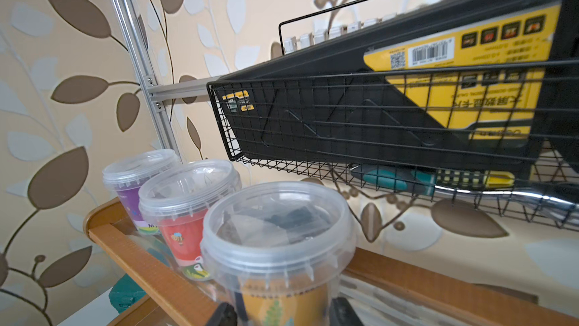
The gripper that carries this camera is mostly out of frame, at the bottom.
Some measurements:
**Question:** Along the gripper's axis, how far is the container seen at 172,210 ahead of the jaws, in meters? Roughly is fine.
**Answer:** ~0.05 meters

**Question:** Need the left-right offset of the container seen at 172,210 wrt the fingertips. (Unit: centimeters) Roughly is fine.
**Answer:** left: 7 centimeters

